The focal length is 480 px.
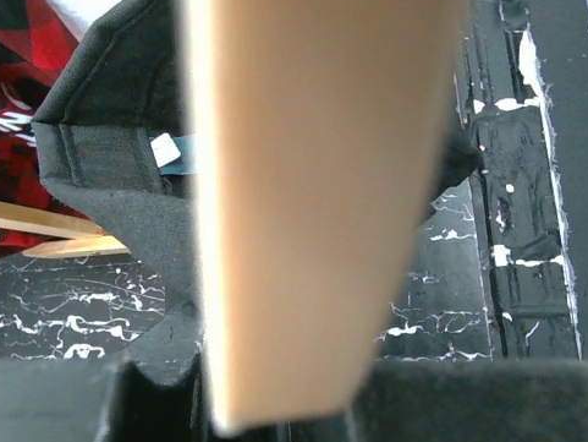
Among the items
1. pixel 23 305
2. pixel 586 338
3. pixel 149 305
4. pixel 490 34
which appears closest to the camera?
pixel 586 338

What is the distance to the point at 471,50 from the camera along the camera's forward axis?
0.536m

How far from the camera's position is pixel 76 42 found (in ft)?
1.374

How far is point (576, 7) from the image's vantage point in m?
0.512

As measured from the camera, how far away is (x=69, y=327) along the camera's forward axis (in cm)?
9.4

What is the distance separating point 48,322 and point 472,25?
1.837 ft

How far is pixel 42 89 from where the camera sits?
0.417 metres

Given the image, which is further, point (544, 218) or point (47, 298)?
point (47, 298)

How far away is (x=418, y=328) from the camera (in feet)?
0.332

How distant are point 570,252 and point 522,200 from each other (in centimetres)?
6.6

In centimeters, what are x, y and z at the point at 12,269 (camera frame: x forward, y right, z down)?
(68.0, -42.0, 7.3)

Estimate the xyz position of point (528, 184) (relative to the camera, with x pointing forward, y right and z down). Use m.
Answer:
(0.502, 0.235, -0.037)

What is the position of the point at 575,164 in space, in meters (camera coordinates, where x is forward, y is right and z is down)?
(0.490, 0.274, -0.055)

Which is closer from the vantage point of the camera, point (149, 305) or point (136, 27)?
point (136, 27)

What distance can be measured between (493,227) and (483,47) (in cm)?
19.7

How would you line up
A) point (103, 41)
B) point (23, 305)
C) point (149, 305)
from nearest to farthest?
point (103, 41) < point (149, 305) < point (23, 305)

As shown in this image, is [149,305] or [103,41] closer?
[103,41]

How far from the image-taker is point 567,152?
0.493m

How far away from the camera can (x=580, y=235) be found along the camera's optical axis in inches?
18.91

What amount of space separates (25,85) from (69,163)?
0.334m

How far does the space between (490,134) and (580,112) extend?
0.271 feet

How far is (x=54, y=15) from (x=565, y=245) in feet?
1.671

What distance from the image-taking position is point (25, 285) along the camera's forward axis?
0.669 meters
